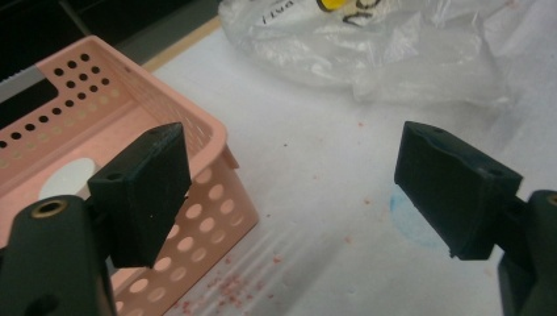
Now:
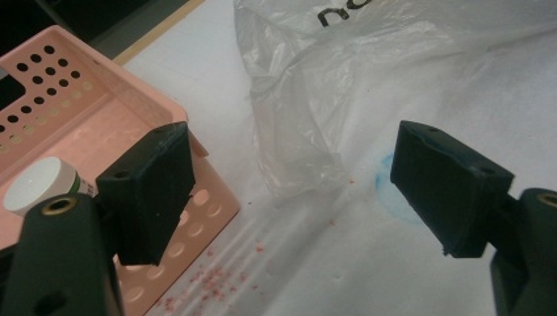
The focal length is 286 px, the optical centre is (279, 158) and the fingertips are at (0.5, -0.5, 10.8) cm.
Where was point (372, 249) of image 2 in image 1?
[385, 267]
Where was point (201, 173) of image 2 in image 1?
[229, 183]
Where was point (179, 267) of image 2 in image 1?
[199, 272]
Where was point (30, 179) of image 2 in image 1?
[65, 178]
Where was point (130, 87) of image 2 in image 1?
[159, 93]
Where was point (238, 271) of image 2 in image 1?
[255, 280]
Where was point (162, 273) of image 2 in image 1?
[183, 276]
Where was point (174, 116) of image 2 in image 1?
[212, 128]
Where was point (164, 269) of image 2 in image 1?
[185, 272]
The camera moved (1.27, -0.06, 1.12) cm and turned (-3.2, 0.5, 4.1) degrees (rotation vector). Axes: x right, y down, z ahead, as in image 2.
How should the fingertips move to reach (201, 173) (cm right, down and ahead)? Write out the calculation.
Same point in image 1: (229, 183)
Lens distortion: small
With the camera's turn undone = (229, 183) rotated by (3.2, -0.5, -4.1) degrees = (228, 171)
Parallax in x = 228 − 201 = 27 px
Pixels from centre = 228 − 279 = -51 px
Depth = (focal length × move right − pixels from centre × move ahead) / parallax = (286 × 1.27 − (-51) × 1.12) / 27 = (363.22 − (-57.12)) / 27 = 420.34 / 27 = 15.6 cm
Right of the camera = (x − centre x) × depth / focal length = (201 − 279) × 15.6 / 286 = -4.3 cm
Down from the camera = (y − centre y) × depth / focal length = (173 − 158) × 15.6 / 286 = 0.8 cm
Offset = (right, down, depth) − fingertips = (-4.3, 0.8, 15.6) − (0.5, -0.5, 10.8) = (-4.8, 1.3, 4.8) cm
Is that point where the fingertips would close? no
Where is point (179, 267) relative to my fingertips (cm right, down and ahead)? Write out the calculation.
Same point in image 1: (199, 272)
Lens distortion: small
With the camera's turn undone = (199, 272) rotated by (3.2, -0.5, -4.1) degrees = (206, 259)
Parallax in x = 206 − 179 = 27 px
Pixels from centre = 206 − 279 = -73 px
Depth = (focal length × move right − pixels from centre × move ahead) / parallax = (286 × 1.27 − (-73) × 1.12) / 27 = (363.22 − (-81.76)) / 27 = 444.98 / 27 = 16.5 cm
Right of the camera = (x − centre x) × depth / focal length = (179 − 279) × 16.5 / 286 = -5.8 cm
Down from the camera = (y − centre y) × depth / focal length = (267 − 158) × 16.5 / 286 = 6.3 cm
Offset = (right, down, depth) − fingertips = (-5.8, 6.3, 16.5) − (0.5, -0.5, 10.8) = (-6.3, 6.8, 5.7) cm
Is that point where the fingertips would close? no
